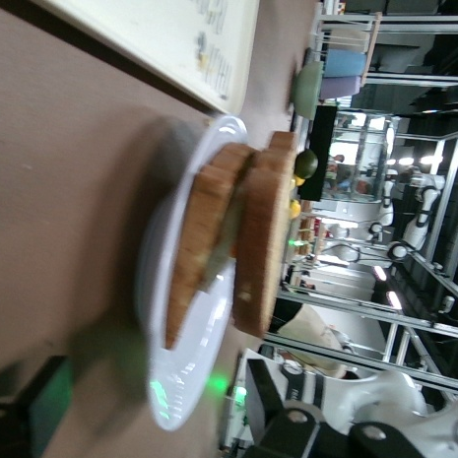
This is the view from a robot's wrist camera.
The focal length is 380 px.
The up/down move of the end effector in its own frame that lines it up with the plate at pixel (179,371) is 0.042 m down.
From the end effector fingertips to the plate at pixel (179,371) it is 0.116 m.
